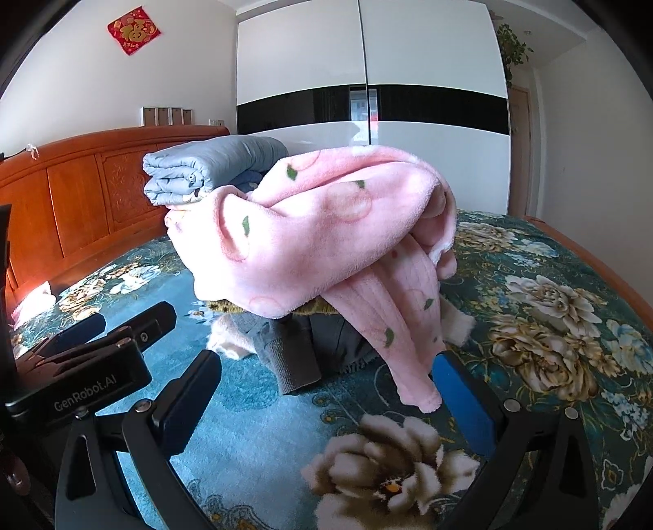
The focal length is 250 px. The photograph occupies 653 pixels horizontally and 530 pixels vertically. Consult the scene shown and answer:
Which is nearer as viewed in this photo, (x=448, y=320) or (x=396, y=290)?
(x=396, y=290)

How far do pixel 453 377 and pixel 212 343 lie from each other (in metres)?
0.350

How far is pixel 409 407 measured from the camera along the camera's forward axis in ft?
0.802

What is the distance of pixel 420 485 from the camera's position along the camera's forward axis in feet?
0.514

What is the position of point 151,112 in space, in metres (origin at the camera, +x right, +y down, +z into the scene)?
(-0.969, -0.938, 0.905)

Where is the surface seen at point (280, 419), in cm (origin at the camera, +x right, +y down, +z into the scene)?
(-4.8, 15.3, 24.4)

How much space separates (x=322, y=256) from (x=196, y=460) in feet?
0.803

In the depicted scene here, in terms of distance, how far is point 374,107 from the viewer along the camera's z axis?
53.92 inches

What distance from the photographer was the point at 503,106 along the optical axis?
1066 mm

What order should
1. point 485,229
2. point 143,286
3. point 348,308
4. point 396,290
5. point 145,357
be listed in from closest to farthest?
point 348,308 < point 396,290 < point 145,357 < point 143,286 < point 485,229

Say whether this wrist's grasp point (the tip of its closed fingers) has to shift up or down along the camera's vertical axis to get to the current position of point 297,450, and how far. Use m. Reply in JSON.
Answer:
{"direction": "down", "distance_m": 0.132}

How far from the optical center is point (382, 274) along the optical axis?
23.7 centimetres

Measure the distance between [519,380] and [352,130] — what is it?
1696mm

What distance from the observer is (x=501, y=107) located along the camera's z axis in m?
1.075

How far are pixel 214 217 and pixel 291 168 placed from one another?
8.8 centimetres

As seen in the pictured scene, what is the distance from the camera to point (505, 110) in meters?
1.073

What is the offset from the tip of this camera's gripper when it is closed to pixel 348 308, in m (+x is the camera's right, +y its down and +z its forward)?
(0.019, -0.012, 0.085)

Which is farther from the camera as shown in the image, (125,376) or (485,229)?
(485,229)

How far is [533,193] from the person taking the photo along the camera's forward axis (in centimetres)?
219.5

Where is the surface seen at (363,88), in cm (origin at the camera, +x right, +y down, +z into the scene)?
(26.2, -129.6, 131.9)

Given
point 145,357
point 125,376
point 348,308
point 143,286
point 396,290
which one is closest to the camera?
point 125,376

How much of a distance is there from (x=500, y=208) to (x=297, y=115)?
159.3cm

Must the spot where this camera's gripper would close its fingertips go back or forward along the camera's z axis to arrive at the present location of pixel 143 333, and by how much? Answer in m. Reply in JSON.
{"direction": "back", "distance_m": 0.033}

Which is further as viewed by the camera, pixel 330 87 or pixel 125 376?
pixel 330 87

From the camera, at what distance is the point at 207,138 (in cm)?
128.9

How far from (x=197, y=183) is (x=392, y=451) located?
3.307 feet

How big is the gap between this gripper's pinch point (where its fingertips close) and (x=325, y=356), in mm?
148
